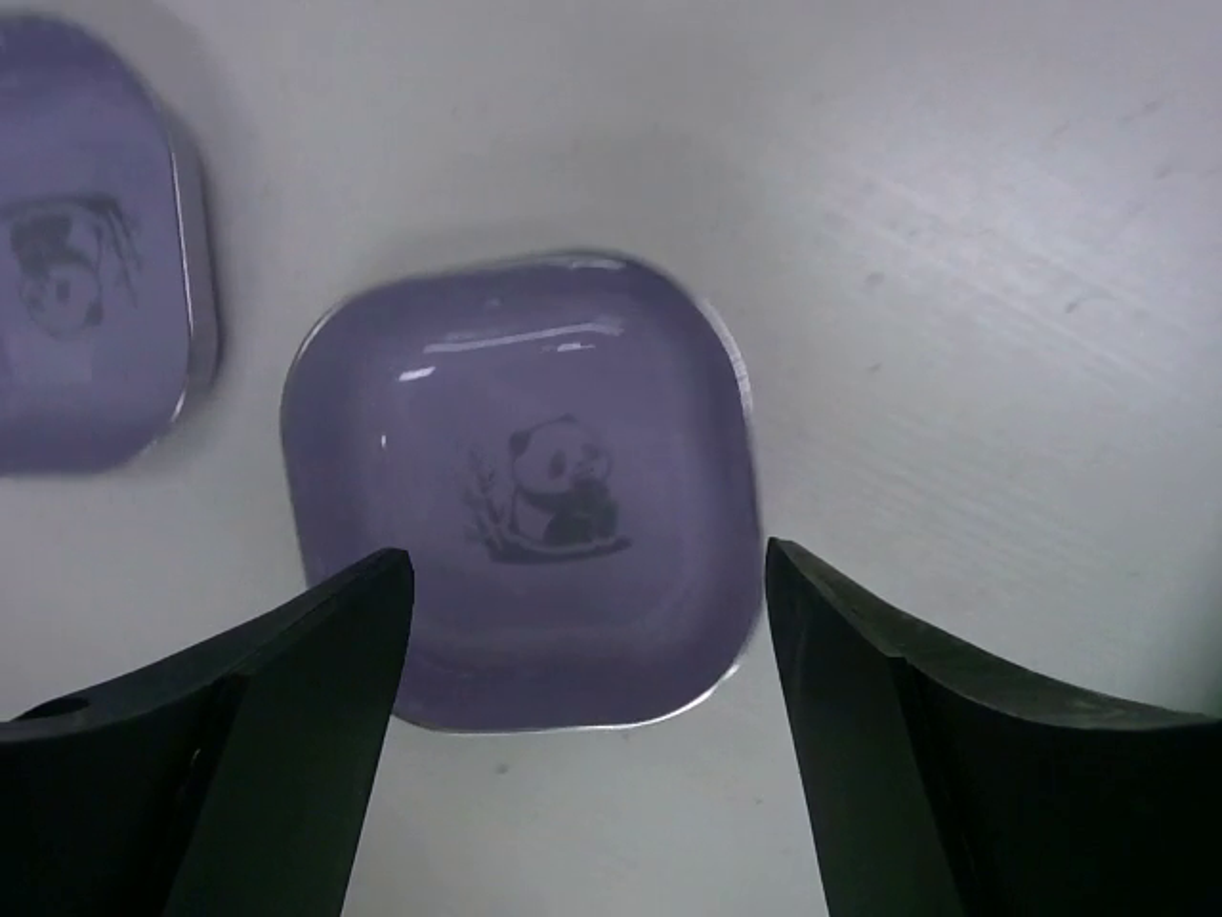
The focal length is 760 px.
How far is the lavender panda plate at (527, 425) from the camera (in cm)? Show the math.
True span ≈ 15.3 cm
Edges: (498, 265), (547, 729)
Span in pixels = √((547 - 498)² + (729 - 265)²) = 467 px
Distance = focal length × true span / span in pixels = 760 × 15.3 / 467 = 24.9 cm
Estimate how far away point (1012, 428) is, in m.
0.23
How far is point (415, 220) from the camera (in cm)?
25.3
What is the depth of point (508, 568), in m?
0.27
